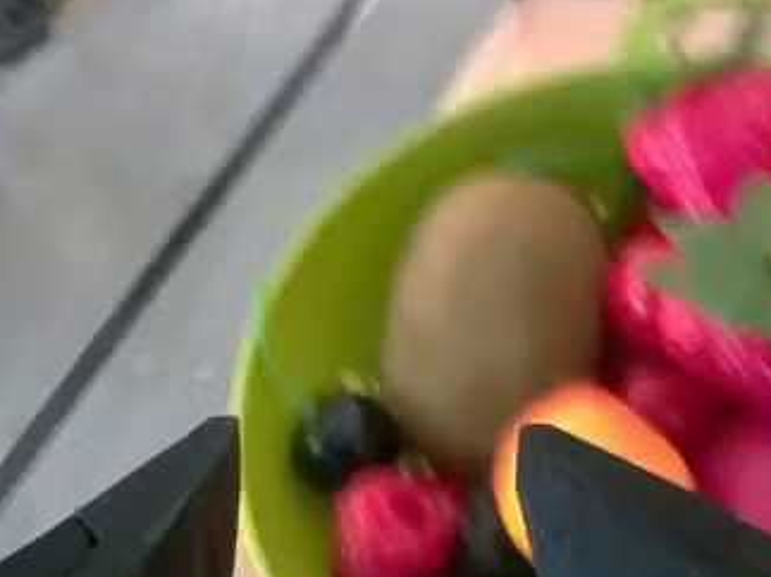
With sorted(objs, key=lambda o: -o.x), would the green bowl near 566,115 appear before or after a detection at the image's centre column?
before
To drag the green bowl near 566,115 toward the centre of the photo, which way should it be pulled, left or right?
left
